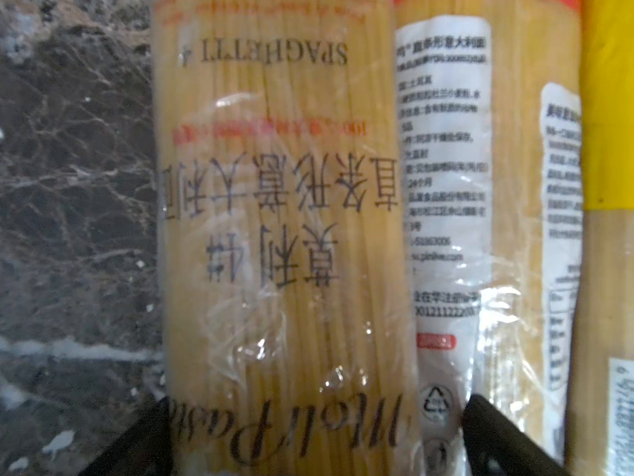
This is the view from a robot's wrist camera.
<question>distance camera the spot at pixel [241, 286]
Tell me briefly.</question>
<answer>Around 2.9 inches.</answer>
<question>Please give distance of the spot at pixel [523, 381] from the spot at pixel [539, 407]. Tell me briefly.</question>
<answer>About 0.4 inches.</answer>
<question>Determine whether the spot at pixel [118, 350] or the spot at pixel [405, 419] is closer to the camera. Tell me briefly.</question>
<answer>The spot at pixel [405, 419].</answer>
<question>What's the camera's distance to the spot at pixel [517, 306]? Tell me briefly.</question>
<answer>3.6 inches, roughly.</answer>
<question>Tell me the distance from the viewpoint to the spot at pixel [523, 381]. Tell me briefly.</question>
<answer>3.6 inches from the camera.</answer>
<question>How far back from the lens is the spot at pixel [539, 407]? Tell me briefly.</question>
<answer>Approximately 3.6 inches.</answer>
